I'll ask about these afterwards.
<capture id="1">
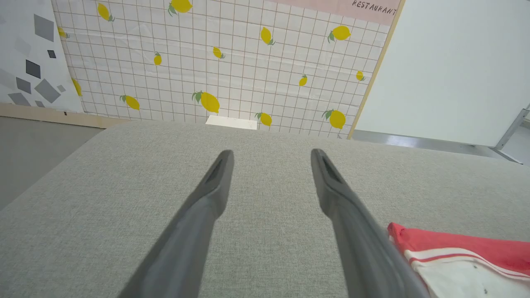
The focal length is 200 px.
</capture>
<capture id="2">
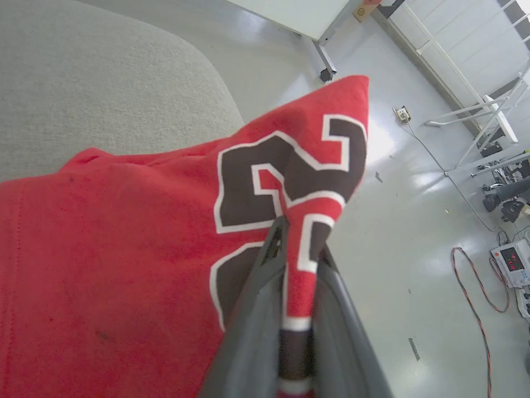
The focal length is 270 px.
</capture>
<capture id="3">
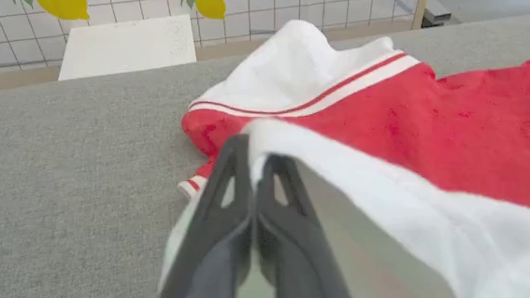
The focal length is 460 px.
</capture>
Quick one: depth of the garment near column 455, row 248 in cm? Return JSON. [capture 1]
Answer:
{"estimate_cm": 20.1}
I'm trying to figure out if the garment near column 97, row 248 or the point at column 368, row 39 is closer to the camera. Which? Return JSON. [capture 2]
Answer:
{"estimate": "garment near column 97, row 248"}
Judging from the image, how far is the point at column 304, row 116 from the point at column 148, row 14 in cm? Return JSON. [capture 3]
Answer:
{"estimate_cm": 62.3}
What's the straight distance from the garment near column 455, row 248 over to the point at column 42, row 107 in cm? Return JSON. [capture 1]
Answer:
{"estimate_cm": 145.0}
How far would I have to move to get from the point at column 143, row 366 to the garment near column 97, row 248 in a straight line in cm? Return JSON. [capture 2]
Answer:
{"estimate_cm": 6.9}
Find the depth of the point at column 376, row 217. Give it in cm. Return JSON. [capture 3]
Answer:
{"estimate_cm": 10.4}
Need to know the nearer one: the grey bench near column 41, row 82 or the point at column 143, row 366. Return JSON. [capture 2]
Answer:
{"estimate": "point at column 143, row 366"}
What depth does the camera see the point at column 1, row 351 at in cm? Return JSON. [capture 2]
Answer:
{"estimate_cm": 13.5}
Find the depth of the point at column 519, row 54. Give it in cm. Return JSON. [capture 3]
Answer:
{"estimate_cm": 33.9}
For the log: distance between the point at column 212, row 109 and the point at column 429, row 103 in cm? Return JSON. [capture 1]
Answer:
{"estimate_cm": 117.3}
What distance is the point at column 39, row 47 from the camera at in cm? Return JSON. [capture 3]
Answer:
{"estimate_cm": 80.9}
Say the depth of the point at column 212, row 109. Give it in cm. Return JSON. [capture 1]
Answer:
{"estimate_cm": 91.0}
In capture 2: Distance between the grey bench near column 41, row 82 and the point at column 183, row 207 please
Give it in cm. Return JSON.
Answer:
{"estimate_cm": 17.4}
